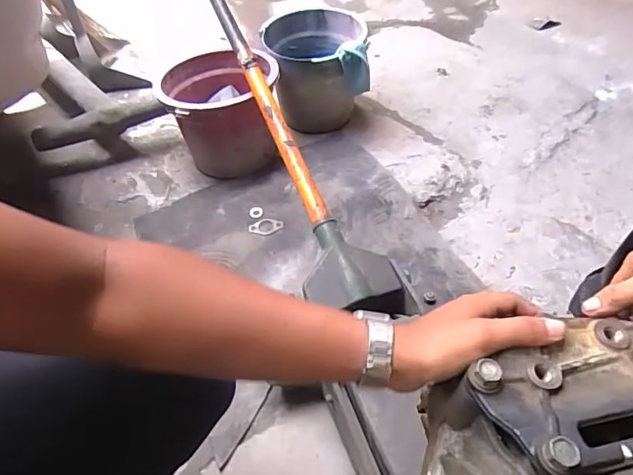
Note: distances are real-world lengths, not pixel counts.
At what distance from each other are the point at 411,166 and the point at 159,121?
0.691 metres

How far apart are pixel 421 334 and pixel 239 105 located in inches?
29.08

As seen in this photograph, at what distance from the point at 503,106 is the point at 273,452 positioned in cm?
110.7

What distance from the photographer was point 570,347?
0.358m

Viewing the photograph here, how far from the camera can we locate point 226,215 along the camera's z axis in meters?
1.031

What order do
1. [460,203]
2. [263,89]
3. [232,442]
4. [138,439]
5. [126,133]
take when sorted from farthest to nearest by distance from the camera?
[126,133], [460,203], [263,89], [232,442], [138,439]

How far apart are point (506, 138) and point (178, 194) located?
0.845 metres

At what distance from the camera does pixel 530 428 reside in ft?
1.012

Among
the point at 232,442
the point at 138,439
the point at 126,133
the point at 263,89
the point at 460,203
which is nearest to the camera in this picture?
the point at 138,439

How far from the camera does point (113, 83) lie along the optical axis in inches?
52.94

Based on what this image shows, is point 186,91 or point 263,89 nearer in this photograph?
point 263,89

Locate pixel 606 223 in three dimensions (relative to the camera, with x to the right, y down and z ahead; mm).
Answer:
(643, -33, 1027)

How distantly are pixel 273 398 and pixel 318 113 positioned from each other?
72.2 centimetres

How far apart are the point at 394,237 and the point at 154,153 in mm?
635

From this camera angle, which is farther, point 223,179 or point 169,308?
point 223,179

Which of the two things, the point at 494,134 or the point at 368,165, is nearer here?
the point at 368,165

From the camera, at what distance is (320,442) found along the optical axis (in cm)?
74.4

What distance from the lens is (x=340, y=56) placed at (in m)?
1.042

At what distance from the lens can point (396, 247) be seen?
991mm

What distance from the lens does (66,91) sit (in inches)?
47.11

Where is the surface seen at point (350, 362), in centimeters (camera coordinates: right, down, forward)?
(2.5, 9.3, 35.5)

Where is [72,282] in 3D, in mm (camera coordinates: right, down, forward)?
(-158, 29, 305)

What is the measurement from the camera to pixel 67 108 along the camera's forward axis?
1248mm
